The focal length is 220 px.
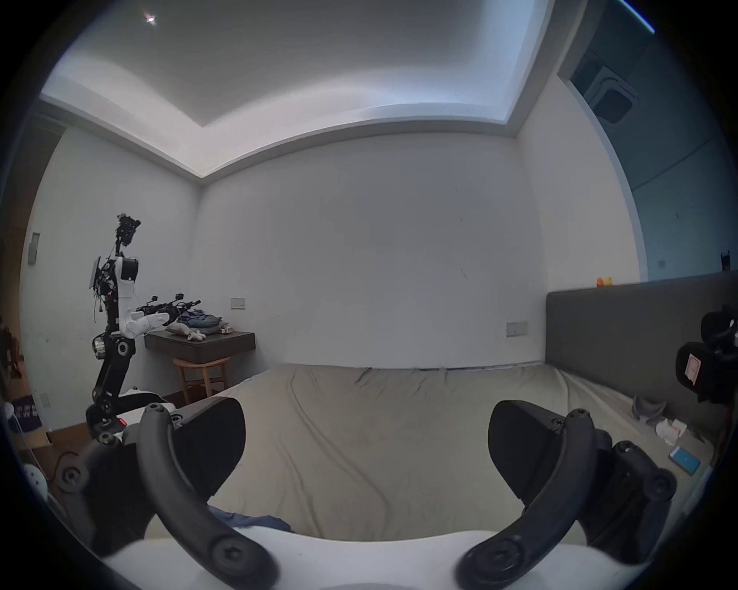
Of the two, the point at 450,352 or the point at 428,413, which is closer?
the point at 428,413

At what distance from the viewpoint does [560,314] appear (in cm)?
104.7

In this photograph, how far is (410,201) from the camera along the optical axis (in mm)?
1454

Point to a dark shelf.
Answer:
(203, 345)

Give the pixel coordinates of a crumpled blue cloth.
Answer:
[248,521]

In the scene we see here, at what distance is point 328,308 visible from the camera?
5.010 ft

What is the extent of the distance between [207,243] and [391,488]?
2415mm

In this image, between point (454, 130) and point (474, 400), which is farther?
point (454, 130)

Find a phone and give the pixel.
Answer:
(685, 458)

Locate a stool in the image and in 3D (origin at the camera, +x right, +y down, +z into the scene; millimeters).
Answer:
[201, 375], at (-1121, 537, 1119)

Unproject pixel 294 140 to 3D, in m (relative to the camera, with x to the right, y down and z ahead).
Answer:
(-0.643, -1.338, 1.503)

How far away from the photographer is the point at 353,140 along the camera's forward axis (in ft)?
5.094

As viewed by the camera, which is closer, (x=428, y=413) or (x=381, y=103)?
(x=428, y=413)

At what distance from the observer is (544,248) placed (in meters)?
1.259

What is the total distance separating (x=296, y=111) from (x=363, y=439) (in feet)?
7.830

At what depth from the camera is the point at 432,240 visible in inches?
55.88

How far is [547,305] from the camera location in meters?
1.202

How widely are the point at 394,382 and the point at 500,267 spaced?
40.93 inches

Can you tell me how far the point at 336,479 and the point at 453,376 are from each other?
0.978m

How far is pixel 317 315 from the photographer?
1.540 metres

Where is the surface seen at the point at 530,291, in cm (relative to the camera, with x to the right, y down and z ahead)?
(114.4, -3.0, 127.8)
